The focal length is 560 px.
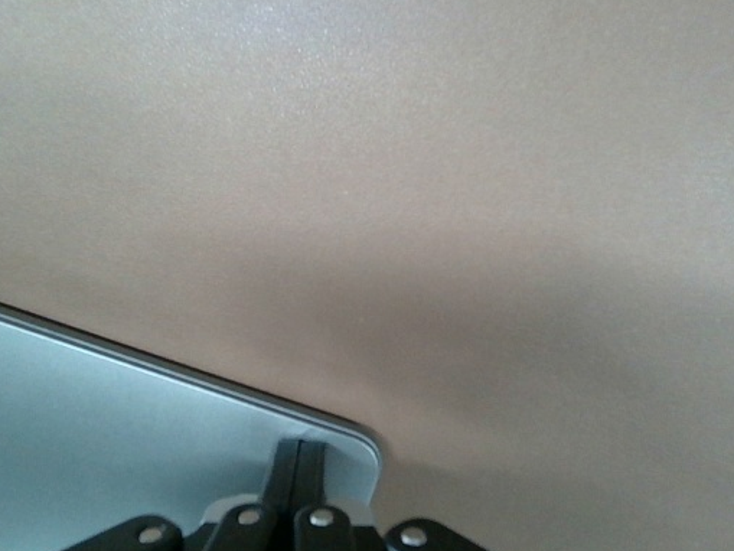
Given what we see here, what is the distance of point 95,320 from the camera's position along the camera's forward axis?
162 millimetres

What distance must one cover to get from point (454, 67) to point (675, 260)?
0.080 meters

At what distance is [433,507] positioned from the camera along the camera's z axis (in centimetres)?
17.1

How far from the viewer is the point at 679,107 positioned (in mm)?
149

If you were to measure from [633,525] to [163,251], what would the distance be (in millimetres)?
162

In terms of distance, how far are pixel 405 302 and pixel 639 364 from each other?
2.70 inches

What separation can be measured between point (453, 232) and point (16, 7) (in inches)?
5.32

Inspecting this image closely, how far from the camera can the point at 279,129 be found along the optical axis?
151 millimetres

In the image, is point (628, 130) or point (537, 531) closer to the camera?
point (628, 130)

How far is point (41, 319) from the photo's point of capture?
16.2 cm

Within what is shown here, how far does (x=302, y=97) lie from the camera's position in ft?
0.491

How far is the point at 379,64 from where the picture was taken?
0.485 ft

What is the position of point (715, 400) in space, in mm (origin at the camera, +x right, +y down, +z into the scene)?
(99, 36, 163)

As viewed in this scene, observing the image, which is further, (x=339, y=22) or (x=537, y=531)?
(x=537, y=531)

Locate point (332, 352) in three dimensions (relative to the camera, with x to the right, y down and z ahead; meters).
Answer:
(-0.010, 0.022, 0.162)

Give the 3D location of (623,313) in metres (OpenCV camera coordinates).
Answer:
(0.071, 0.011, 0.159)

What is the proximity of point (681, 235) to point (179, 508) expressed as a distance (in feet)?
0.533

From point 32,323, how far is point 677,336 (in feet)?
0.603

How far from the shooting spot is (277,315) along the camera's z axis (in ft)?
0.527

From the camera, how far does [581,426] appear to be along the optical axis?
6.50 inches
